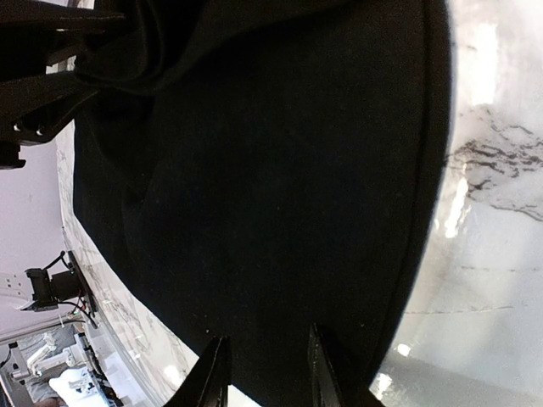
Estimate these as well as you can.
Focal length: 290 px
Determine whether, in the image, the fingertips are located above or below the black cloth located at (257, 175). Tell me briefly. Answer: The fingertips appear below the black cloth located at (257, 175) in the image.
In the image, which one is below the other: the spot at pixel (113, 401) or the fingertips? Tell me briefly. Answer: In the image, the spot at pixel (113, 401) is below the fingertips.
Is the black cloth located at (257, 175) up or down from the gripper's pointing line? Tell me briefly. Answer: Shift up.
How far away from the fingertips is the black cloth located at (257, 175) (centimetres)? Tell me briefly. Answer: 6.0 cm in a straight line.
